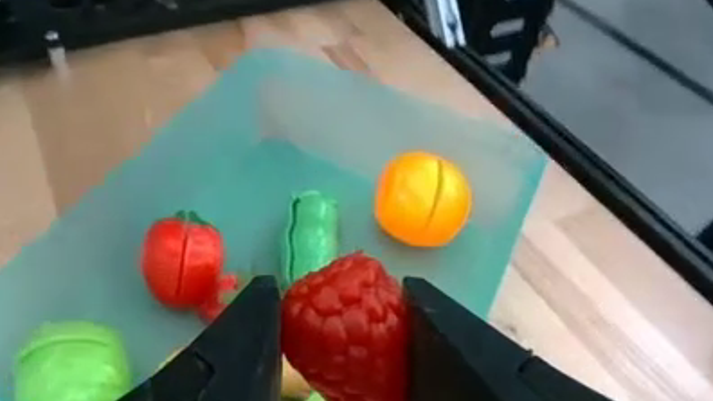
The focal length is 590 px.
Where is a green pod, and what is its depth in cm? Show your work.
Position in the image: (310, 225)
Opposite edges: (287, 239), (337, 239)
Span in pixels = 337 − 287 = 50 px
Real span ≈ 2.8 cm
Distance from the camera = focal length × real span ÷ span in pixels = 590 × 2.8 ÷ 50 = 33.0 cm
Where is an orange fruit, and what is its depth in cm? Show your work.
Position in the image: (424, 196)
Opposite edges: (376, 193), (470, 206)
Span in pixels = √((470 − 376)² + (206 − 193)²) = 95 px
Real span ≈ 5.2 cm
Distance from the camera = focal length × real span ÷ span in pixels = 590 × 5.2 ÷ 95 = 32.3 cm
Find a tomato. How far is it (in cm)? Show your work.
Position in the image: (184, 261)
Opposite edges: (182, 213), (182, 308)
Span in pixels = 308 − 213 = 95 px
Real span ≈ 4.8 cm
Distance from the camera = focal length × real span ÷ span in pixels = 590 × 4.8 ÷ 95 = 29.8 cm
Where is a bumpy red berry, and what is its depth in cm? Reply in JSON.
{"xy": [342, 329], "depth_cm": 9.1}
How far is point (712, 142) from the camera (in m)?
1.74
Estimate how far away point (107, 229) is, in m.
0.29
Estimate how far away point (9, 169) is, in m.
0.37
